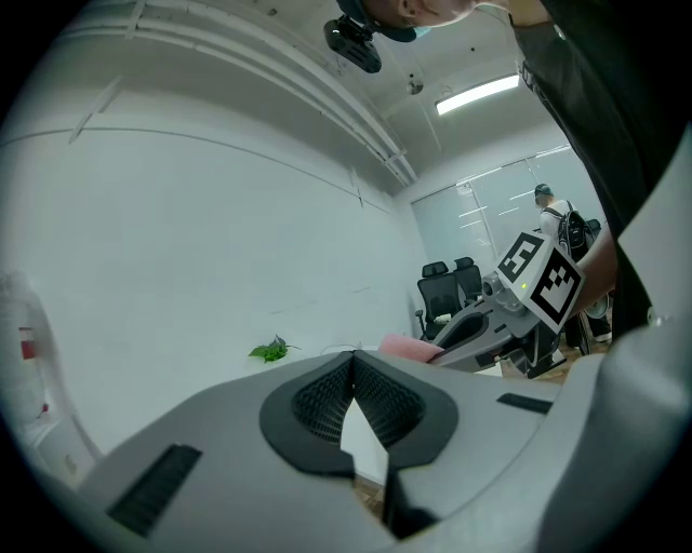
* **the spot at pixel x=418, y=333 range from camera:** 2.39 m.
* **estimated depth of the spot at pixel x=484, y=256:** 2.24 m.
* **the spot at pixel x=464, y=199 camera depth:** 2.33 m.
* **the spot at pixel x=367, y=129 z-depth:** 1.62 m.
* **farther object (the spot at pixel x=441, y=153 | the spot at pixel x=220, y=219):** The spot at pixel x=441, y=153.
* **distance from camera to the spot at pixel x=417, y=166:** 2.70 m.
